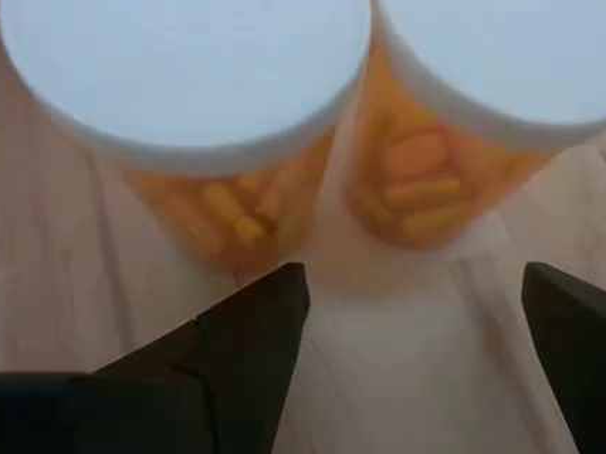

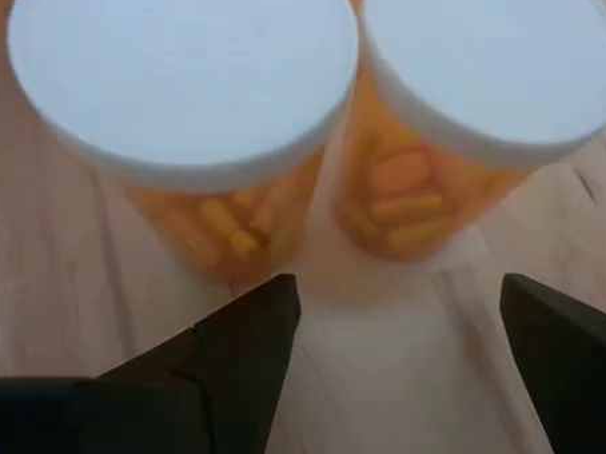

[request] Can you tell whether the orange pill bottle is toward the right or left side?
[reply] right
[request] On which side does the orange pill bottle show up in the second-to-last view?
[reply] right
